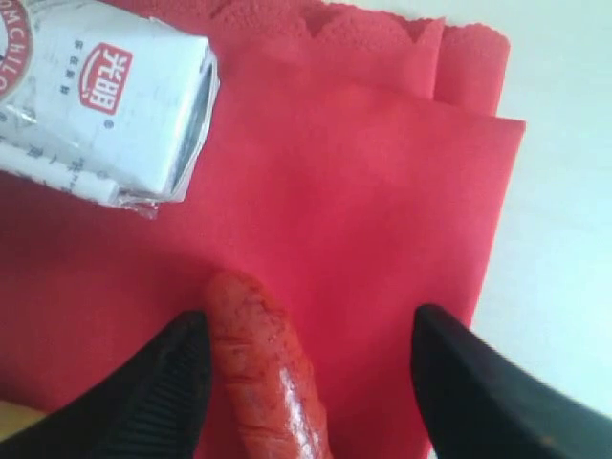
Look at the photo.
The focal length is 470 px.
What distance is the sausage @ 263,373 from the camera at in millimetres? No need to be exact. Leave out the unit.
143

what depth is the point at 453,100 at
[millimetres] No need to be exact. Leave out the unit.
169

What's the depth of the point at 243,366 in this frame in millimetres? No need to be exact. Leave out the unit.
145

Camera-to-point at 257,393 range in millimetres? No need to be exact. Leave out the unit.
143

